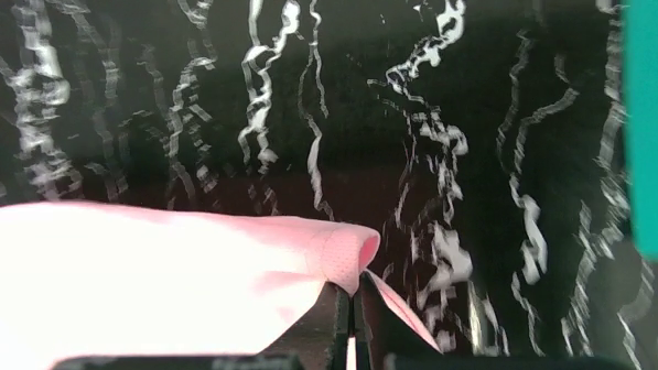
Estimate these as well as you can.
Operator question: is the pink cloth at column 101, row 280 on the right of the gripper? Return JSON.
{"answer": false}
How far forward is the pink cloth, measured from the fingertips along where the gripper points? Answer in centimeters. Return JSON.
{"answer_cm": 10.7}
